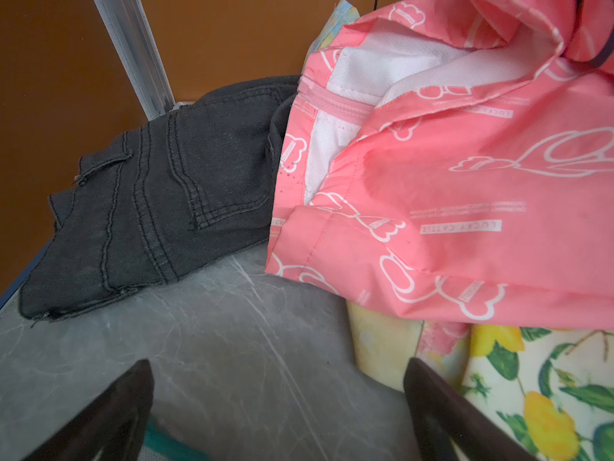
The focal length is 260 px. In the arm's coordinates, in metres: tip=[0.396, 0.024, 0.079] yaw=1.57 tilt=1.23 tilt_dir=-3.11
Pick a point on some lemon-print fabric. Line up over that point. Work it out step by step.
Lemon-print fabric: pixel (566, 388)
Going straight down, the gripper lands at: (287, 414)
Gap right in the image: about 0.126 m
Gap up in the image: about 0.002 m
Image right, in the arm's axes = (cos(yaw), sin(yaw)) = (cos(1.57), sin(1.57)) = (0.001, 1.000)
Image up, in the arm's axes = (-sin(yaw), cos(yaw)) = (-1.000, 0.001)
Move = gap right * image right + gap up * image up = 0.126 * (0.001, 1.000) + 0.002 * (-1.000, 0.001) = (-0.002, 0.126) m
New position = tip + move = (0.396, 0.024) + (-0.002, 0.126) = (0.394, 0.150) m
Length of the move = sqrt((-0.002)^2 + 0.126^2) = 0.126 m
Lined up to begin with (within 0.02 m)? 0.126 >= 0.02, so no
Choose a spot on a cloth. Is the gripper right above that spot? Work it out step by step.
Cloth: pixel (466, 191)
Going straight down, the gripper lands at: (287, 414)
Gap right in the image: about 0.106 m
Gap up in the image: about 0.085 m
Image right, in the arm's axes = (cos(yaw), sin(yaw)) = (cos(1.57), sin(1.57)) = (0.001, 1.000)
Image up, in the arm's axes = (-sin(yaw), cos(yaw)) = (-1.000, 0.001)
Move = gap right * image right + gap up * image up = 0.106 * (0.001, 1.000) + 0.085 * (-1.000, 0.001) = (-0.085, 0.106) m
New position = tip + move = (0.396, 0.024) + (-0.085, 0.106) = (0.311, 0.130) m
Length of the move = sqrt((-0.085)^2 + 0.106^2) = 0.136 m
Lined up (within 0.02 m)? 0.136 >= 0.02, so no
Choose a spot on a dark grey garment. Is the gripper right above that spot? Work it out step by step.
Dark grey garment: pixel (169, 202)
Going straight down, the gripper lands at: (287, 414)
Gap right in the image: about -0.082 m
Gap up in the image: about 0.117 m
Image right, in the arm's axes = (cos(yaw), sin(yaw)) = (cos(1.57), sin(1.57)) = (0.001, 1.000)
Image up, in the arm's axes = (-sin(yaw), cos(yaw)) = (-1.000, 0.001)
Move = gap right * image right + gap up * image up = -0.082 * (0.001, 1.000) + 0.117 * (-1.000, 0.001) = (-0.117, -0.082) m
New position = tip + move = (0.396, 0.024) + (-0.117, -0.082) = (0.279, -0.058) m
Length of the move = sqrt((-0.117)^2 + (-0.082)^2) = 0.143 m
Lined up (within 0.02 m)? 0.143 >= 0.02, so no
